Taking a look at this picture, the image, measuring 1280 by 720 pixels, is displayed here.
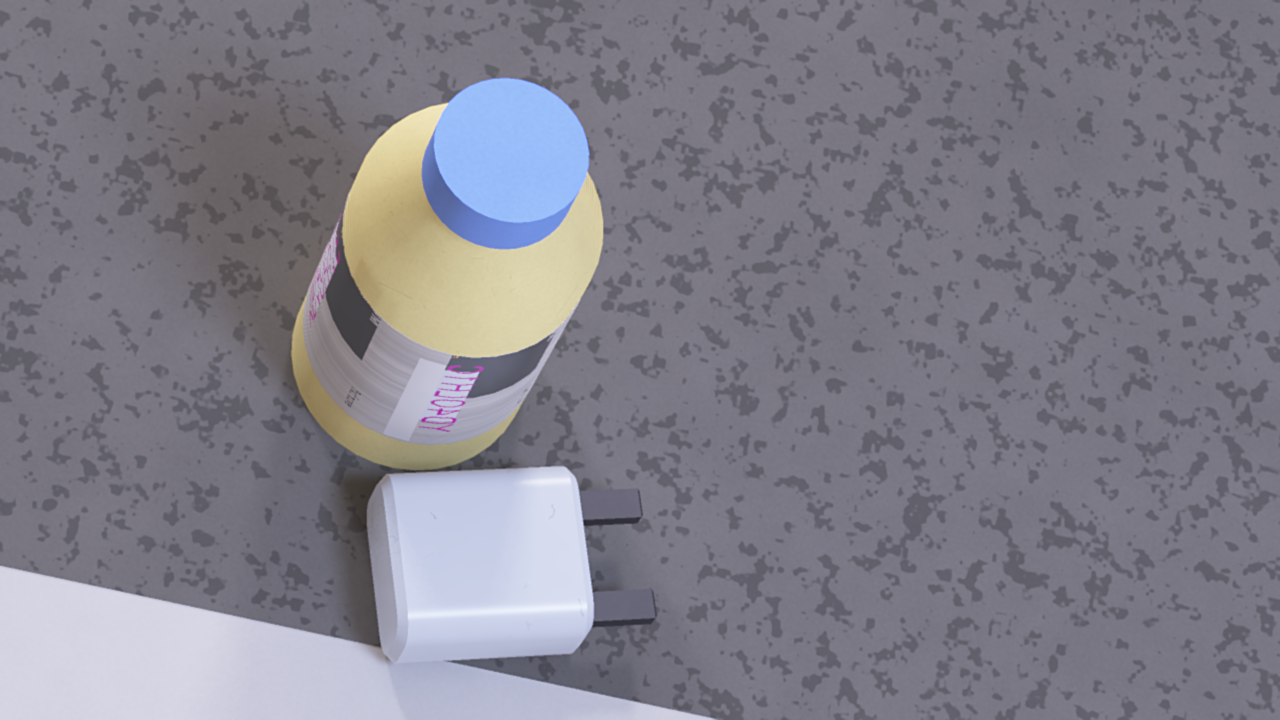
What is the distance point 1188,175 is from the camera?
1075 millimetres

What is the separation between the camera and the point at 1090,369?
1051mm

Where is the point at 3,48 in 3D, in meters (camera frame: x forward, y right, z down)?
(1.021, -0.134, -0.066)

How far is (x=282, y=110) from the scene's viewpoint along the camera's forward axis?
103.1cm

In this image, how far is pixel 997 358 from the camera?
1047 millimetres

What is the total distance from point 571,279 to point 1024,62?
173 millimetres

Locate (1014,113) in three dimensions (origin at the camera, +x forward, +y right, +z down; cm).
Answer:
(107.1, 8.3, -5.4)

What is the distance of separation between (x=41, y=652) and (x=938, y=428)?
200mm

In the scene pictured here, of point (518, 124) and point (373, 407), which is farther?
point (373, 407)

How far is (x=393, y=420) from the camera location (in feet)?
3.227

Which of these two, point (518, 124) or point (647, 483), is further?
point (647, 483)

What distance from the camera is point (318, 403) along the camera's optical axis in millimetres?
1000

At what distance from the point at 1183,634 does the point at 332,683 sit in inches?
7.26

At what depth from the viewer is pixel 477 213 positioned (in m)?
0.915

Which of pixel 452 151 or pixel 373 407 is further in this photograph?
pixel 373 407

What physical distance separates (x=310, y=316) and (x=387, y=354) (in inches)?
1.37

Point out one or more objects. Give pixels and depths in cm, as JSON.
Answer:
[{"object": "plug", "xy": [493, 563], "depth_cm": 97.8}]

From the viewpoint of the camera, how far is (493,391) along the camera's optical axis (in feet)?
3.187
